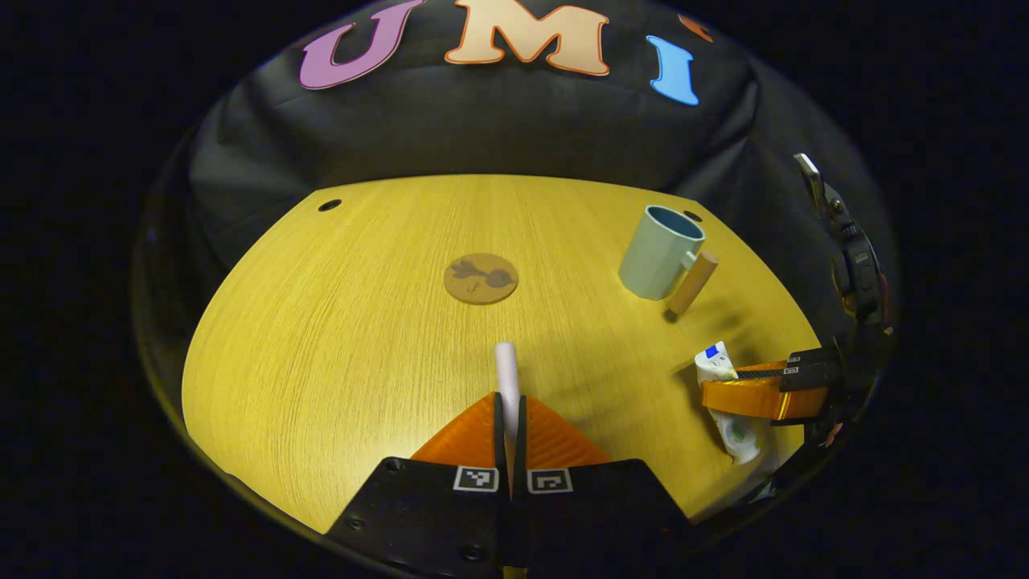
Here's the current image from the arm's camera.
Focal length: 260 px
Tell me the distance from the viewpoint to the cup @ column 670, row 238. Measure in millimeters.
About 188 mm.

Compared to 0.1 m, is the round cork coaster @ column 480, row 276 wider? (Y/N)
N

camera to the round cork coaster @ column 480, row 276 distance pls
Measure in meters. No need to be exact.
Somewhere near 0.25 m.

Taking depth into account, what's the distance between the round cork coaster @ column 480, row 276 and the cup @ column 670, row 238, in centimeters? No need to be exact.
Just about 18 cm.

